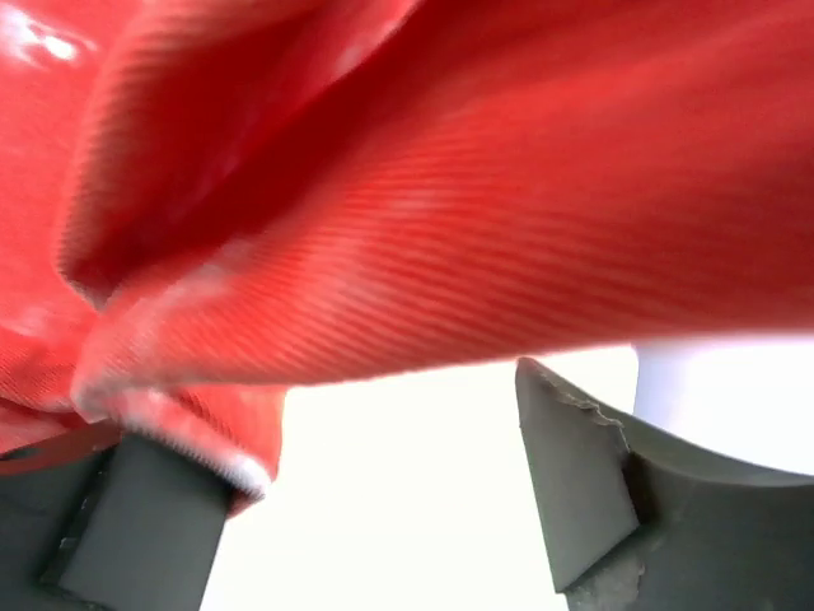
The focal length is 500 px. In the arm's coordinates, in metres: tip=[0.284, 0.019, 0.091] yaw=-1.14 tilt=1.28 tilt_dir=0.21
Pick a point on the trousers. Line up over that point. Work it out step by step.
Trousers: at (445, 191)
Where the gripper would land: (282, 398)
Offset right in the image ≈ -0.042 m, ignoring height (the point only appears right of the landing spot because of the viewpoint)
Offset up in the image ≈ 0.007 m
Image right, in the arm's axes = (cos(yaw), sin(yaw)) = (cos(-1.14), sin(-1.14)) = (0.418, -0.909)
Image up, in the arm's axes = (-sin(yaw), cos(yaw)) = (0.909, 0.418)
Move = offset right × image right + offset up × image up = -0.042 × (0.418, -0.909) + 0.007 × (0.909, 0.418) = (-0.011, 0.041) m
New position = tip + move = (0.284, 0.019) + (-0.011, 0.041) = (0.273, 0.060) m
Length of the move = √((-0.011)² + 0.041²) = 0.042 m
Lined up before the move (within 0.02 m)? 0.042 ≥ 0.02, so no
